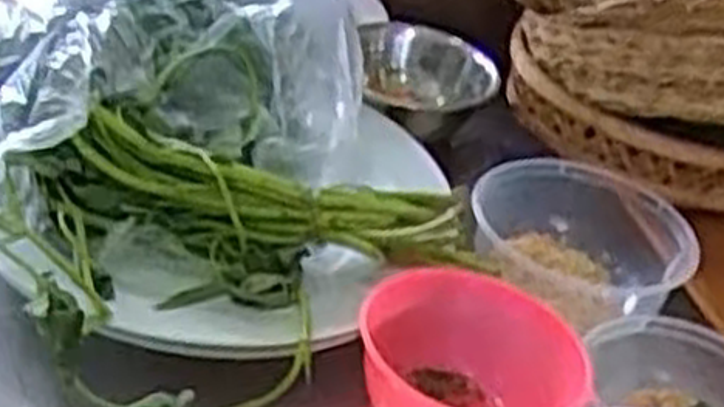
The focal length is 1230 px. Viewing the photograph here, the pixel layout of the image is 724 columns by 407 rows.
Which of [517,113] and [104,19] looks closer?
[104,19]

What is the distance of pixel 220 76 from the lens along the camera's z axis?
2.320ft

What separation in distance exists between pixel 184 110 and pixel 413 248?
0.540 feet

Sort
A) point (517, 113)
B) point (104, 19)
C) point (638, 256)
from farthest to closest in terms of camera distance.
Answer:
point (517, 113)
point (638, 256)
point (104, 19)

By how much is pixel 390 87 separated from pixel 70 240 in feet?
1.00

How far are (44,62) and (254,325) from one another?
172mm

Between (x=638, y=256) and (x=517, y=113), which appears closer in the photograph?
(x=638, y=256)

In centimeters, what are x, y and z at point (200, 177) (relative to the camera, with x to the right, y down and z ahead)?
(-8.2, -1.3, 62.1)

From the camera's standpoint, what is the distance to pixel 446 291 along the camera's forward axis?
2.039ft

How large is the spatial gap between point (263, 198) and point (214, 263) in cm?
4.2

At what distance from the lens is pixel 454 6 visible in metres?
0.94

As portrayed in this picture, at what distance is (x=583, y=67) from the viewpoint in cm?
75.5

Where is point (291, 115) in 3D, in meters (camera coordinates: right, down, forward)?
(-0.039, -0.048, 0.675)

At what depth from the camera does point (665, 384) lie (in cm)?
63.2

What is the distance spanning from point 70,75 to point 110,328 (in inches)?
5.00

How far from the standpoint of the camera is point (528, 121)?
0.81 m

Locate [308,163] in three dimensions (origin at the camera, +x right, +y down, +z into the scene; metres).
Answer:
(-0.028, -0.021, 0.653)

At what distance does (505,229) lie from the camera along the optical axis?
71.4 centimetres

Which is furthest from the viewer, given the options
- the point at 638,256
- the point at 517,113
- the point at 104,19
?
the point at 517,113

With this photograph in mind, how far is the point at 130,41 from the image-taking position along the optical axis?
67.3 centimetres

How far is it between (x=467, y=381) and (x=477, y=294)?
43mm

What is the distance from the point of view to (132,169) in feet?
2.05
